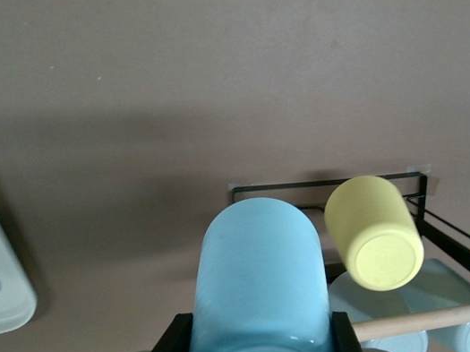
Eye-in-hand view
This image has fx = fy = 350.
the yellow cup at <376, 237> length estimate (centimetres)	10
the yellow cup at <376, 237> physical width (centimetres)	6
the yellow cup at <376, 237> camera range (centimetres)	25
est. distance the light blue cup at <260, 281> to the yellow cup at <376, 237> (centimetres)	14
